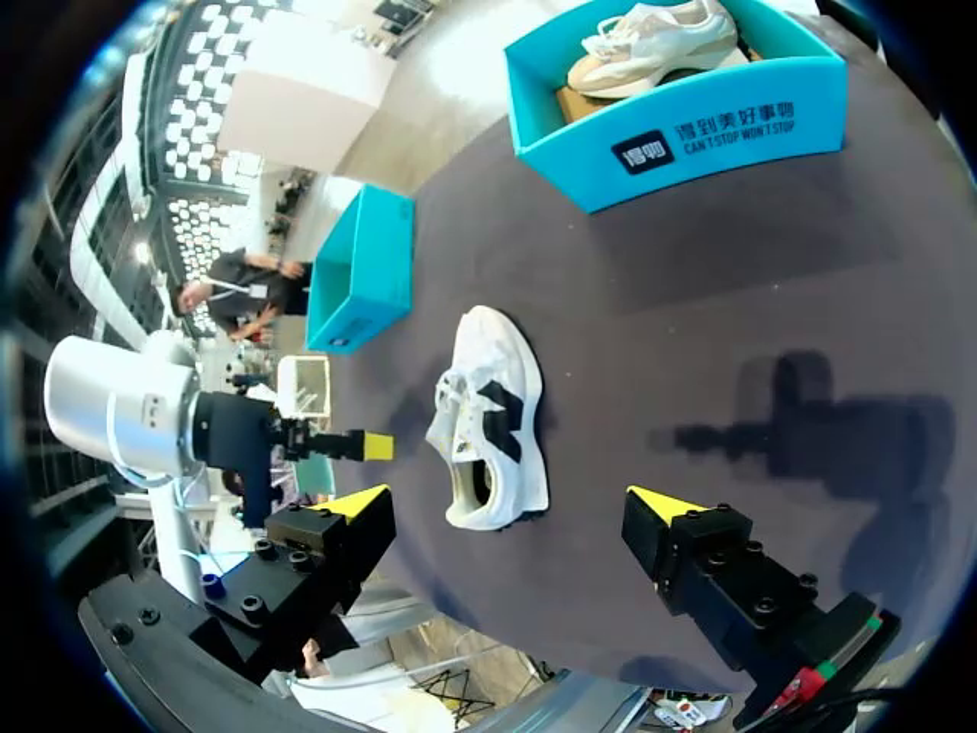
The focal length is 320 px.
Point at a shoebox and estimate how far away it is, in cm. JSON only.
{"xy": [361, 266], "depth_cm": 54.6}
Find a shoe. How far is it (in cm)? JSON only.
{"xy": [486, 397], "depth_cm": 37.2}
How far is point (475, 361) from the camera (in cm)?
38.8
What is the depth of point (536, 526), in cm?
40.0
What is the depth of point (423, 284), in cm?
60.6
